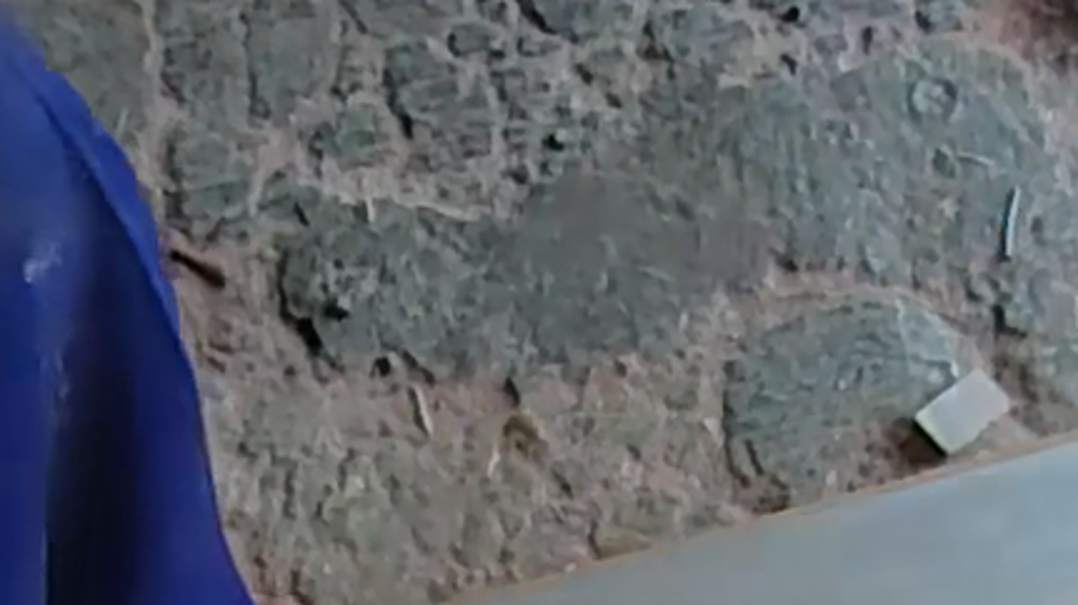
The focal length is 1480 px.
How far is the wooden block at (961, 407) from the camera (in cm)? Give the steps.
Edges: (928, 440), (998, 384)
Actual size ≈ 4.8 cm
Apparent size = √((998 − 928)² + (440 − 384)²) = 90 px
Depth = focal length × actual size ÷ apparent size = 1480 × 4.8 ÷ 90 = 78.9 cm
